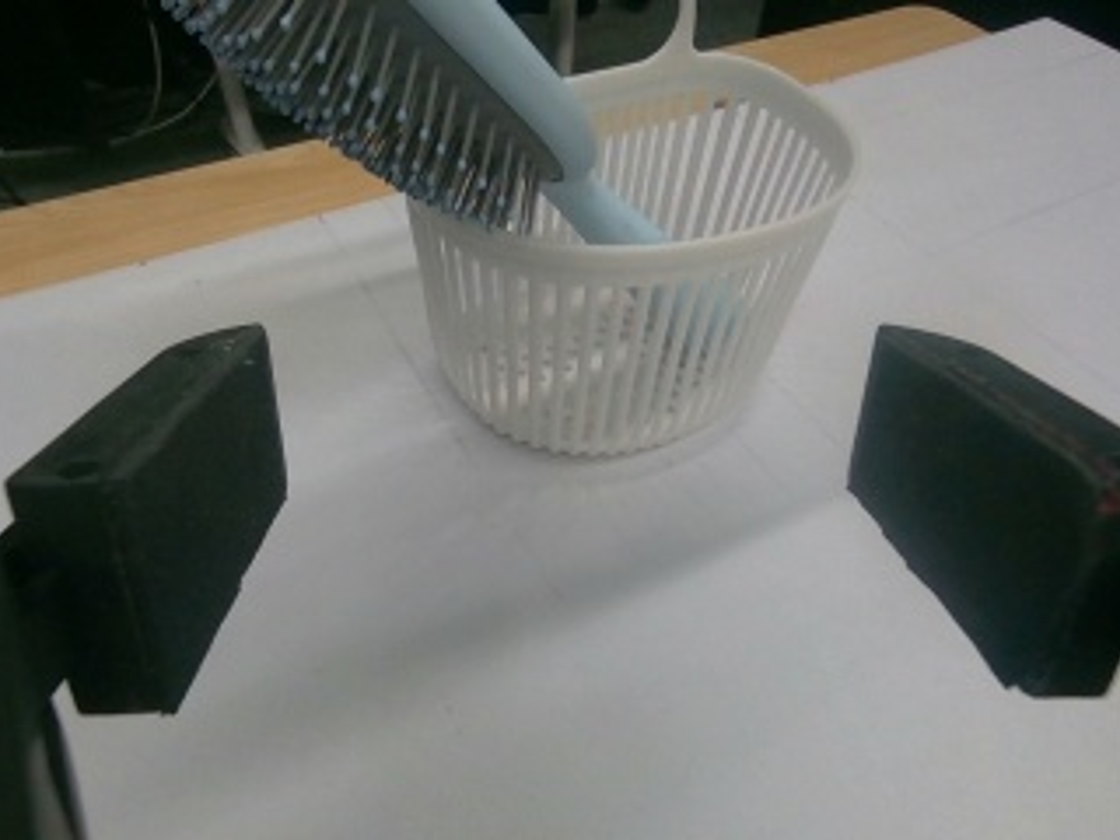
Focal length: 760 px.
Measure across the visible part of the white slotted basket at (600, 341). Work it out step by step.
Real span ~ 15.4 cm
Edge pixels: (456, 391), (830, 113)
Apparent span = sqrt((830 - 456)**2 + (391 - 113)**2) = 466 px
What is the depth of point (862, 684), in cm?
21.9
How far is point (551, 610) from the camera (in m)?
0.229
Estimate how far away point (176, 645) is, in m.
0.075
